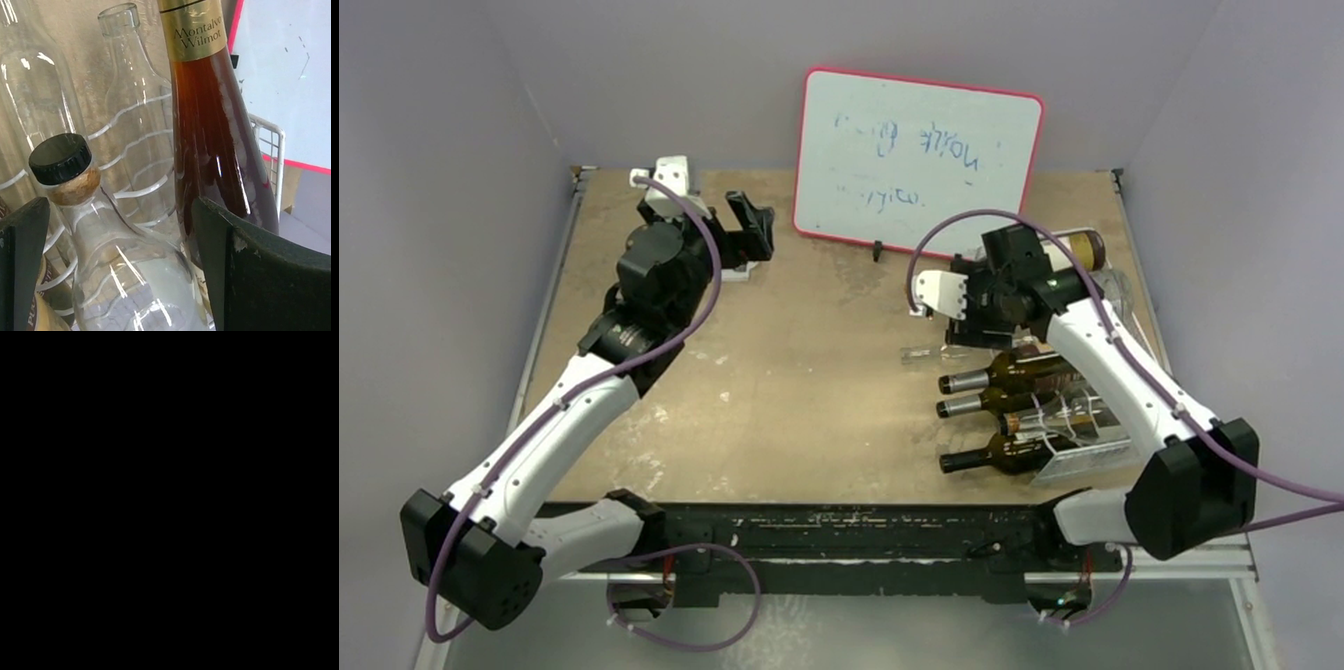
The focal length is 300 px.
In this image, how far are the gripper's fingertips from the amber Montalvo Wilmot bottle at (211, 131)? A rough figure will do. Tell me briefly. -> About 6 centimetres straight-line.
